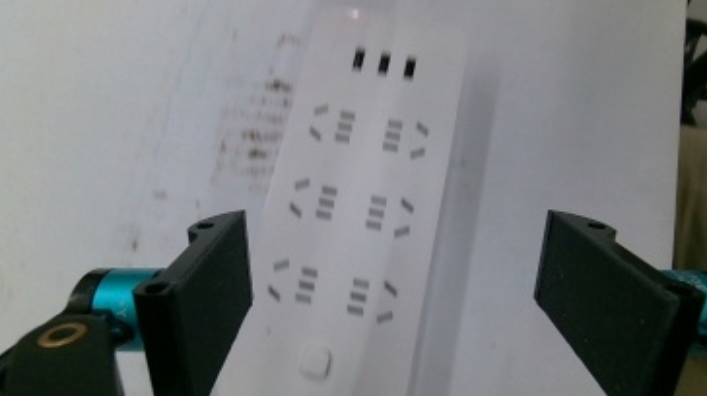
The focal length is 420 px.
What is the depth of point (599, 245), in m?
0.087
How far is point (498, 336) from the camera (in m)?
0.223
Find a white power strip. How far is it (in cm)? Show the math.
Location: (319, 363)
Opposite edges: (266, 202), (431, 240)
Size in the image = sqrt((431 - 266)^2 + (240 - 202)^2) = 169 px
Physical size: about 8.4 cm
Depth = focal length * physical size / size in the image = 420 * 8.4 / 169 = 20.9 cm
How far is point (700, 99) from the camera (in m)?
0.922
